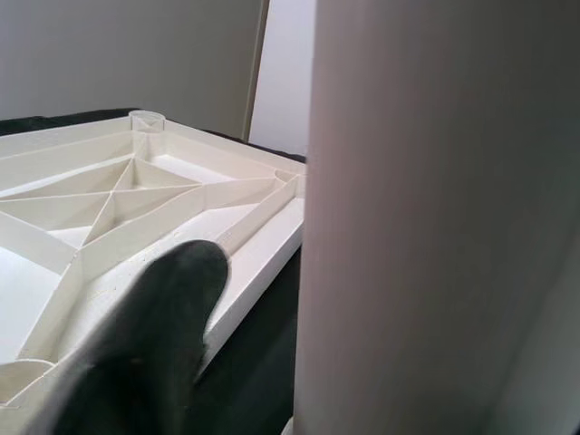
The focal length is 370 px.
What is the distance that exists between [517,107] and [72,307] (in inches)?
9.08

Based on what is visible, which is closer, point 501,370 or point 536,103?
point 536,103

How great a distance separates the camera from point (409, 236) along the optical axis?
0.050 m

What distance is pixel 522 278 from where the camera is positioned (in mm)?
50

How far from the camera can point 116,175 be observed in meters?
0.351

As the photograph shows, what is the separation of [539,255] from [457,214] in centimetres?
1.3

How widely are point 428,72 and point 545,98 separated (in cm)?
1.2

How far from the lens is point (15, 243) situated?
0.751 feet

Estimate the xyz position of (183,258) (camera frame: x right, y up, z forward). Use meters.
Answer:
(-0.024, -0.010, 0.080)

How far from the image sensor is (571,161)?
4.1 centimetres

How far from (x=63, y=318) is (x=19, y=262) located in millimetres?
60

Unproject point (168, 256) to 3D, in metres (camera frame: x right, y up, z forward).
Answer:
(-0.027, -0.010, 0.080)

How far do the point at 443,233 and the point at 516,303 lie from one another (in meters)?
0.016

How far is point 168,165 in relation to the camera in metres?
0.426

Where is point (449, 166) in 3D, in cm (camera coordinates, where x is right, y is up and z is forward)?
(1.9, 0.5, 4.3)

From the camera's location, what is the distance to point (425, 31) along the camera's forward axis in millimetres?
38

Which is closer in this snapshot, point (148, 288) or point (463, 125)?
point (463, 125)

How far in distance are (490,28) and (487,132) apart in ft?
0.034

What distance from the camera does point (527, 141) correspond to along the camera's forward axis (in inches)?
1.57

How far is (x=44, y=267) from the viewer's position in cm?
22.2
